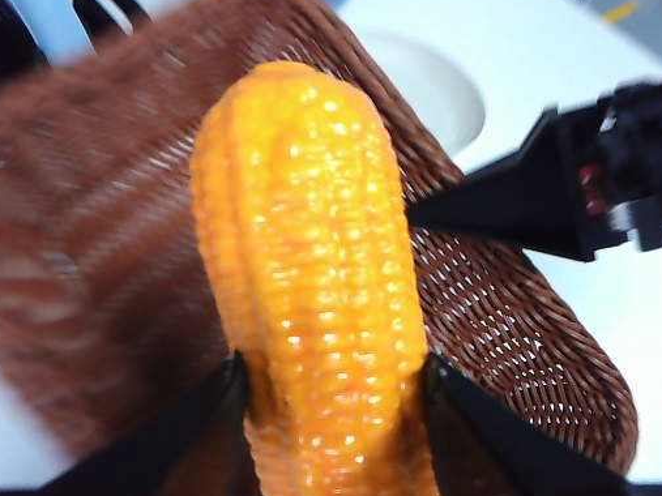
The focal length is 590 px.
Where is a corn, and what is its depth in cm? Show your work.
Location: (312, 291)
Edge pixels: (225, 334), (420, 303)
Apparent span = sqrt((420 - 225)^2 + (334 - 303)^2) = 197 px
Real span ≈ 4.3 cm
Distance from the camera = focal length * real span / apparent span = 590 * 4.3 / 197 = 12.9 cm
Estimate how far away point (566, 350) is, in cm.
33.6
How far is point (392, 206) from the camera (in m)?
0.127
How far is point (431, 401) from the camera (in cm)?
11.7
